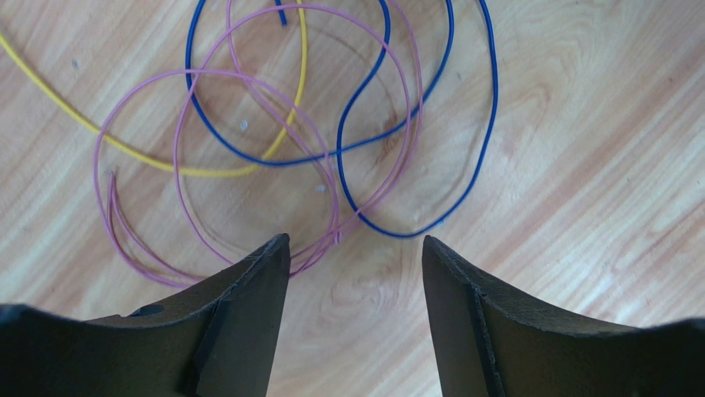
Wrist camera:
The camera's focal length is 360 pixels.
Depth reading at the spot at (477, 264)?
about 167 millimetres
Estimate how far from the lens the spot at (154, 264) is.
about 153 millimetres
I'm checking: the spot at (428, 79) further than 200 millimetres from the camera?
no
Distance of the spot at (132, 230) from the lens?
about 149 millimetres
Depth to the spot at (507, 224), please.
about 164 millimetres
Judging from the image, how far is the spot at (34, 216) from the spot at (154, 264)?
about 50 millimetres
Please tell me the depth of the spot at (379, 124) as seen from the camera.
about 149 millimetres
